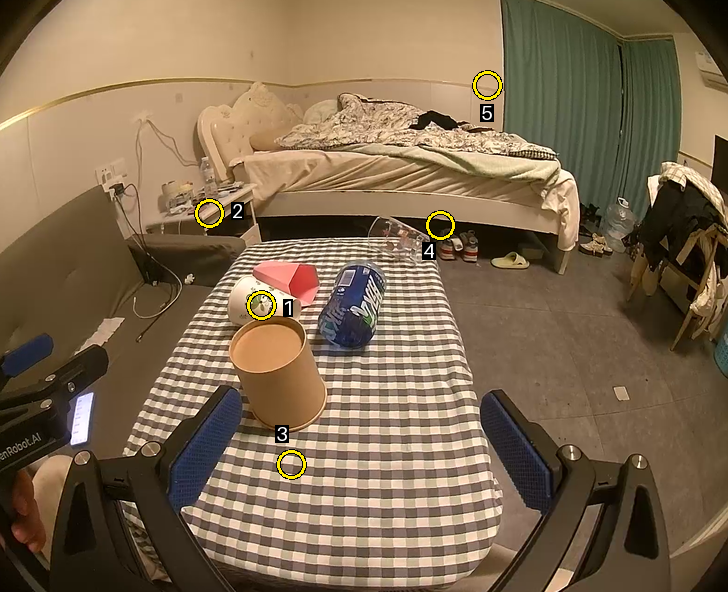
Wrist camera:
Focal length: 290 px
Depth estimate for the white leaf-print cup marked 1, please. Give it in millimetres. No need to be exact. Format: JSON {"result_mm": 341}
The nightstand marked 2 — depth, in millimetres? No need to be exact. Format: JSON {"result_mm": 1031}
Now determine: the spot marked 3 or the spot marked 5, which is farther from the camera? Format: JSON {"result": "spot marked 5"}
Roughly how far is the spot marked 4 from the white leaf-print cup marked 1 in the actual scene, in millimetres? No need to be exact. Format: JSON {"result_mm": 1497}
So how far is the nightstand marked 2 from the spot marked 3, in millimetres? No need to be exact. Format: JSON {"result_mm": 1105}
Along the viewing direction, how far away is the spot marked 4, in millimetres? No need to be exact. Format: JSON {"result_mm": 1647}
